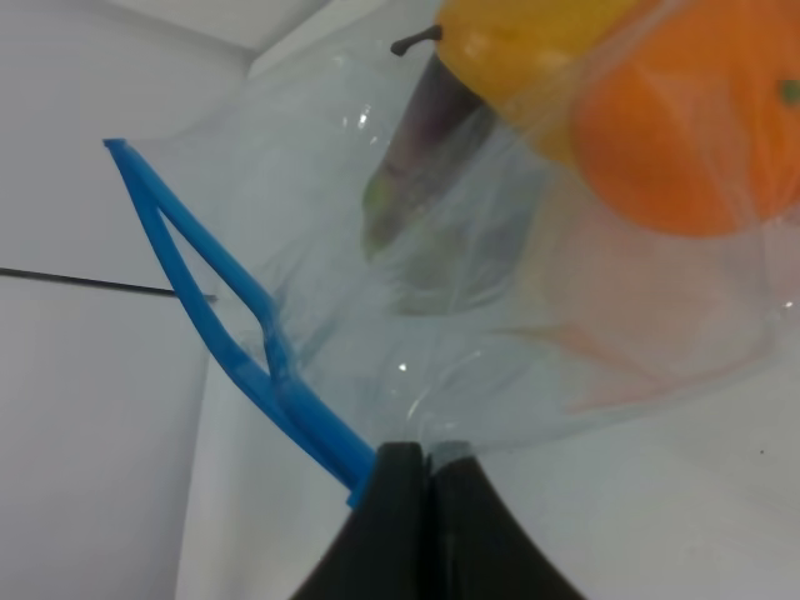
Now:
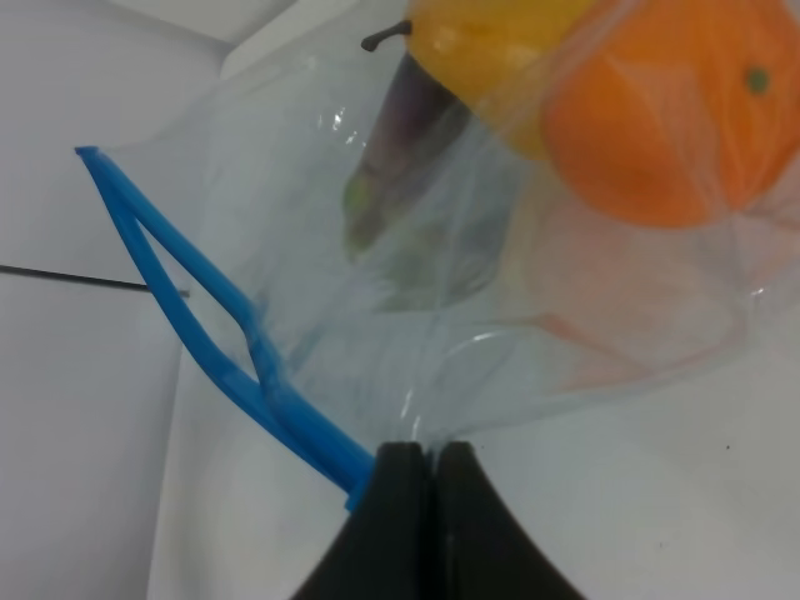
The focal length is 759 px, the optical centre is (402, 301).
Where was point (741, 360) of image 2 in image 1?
[771, 370]
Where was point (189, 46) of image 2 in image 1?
[216, 54]
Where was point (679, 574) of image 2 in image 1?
[707, 588]
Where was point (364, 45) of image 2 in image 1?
[393, 49]
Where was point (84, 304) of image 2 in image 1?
[113, 309]
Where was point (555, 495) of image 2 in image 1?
[580, 506]
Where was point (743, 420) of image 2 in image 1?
[772, 432]
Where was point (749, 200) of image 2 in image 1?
[778, 207]
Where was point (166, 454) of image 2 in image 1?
[194, 458]
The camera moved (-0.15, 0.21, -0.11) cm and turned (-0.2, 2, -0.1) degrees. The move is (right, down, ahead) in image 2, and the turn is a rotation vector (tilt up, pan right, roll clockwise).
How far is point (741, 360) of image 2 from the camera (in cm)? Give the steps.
In image 1: (771, 370)
Lens distortion: small
With the camera's turn undone = (771, 370) rotated by (0.2, -2, 0.1) degrees = (739, 367)
Parallax in y = 367 - 360 = 7 px, too small to triangulate
Estimated depth ≈ 24.8 cm
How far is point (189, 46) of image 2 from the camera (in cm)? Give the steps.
In image 1: (216, 54)
Lens distortion: small
With the camera's turn undone = (216, 54) rotated by (0.2, -2, 0.1) degrees = (188, 48)
Parallax in y = 48 - 46 = 2 px, too small to triangulate
Estimated depth ≈ 79.0 cm
